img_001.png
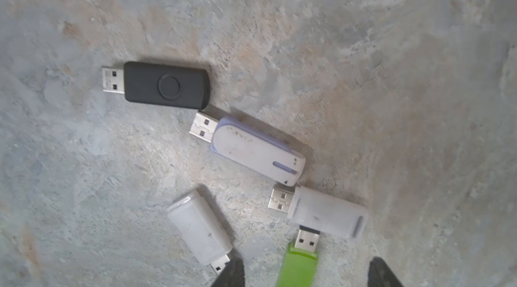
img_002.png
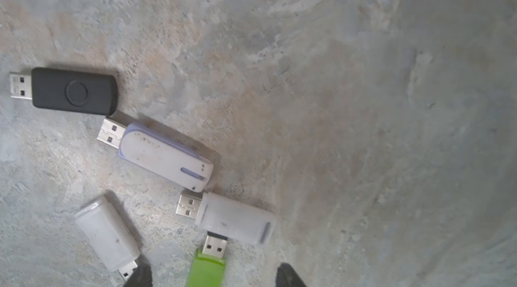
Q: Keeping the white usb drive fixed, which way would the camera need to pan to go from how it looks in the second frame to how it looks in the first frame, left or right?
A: left
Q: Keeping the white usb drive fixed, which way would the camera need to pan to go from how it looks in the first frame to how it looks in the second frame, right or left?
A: right
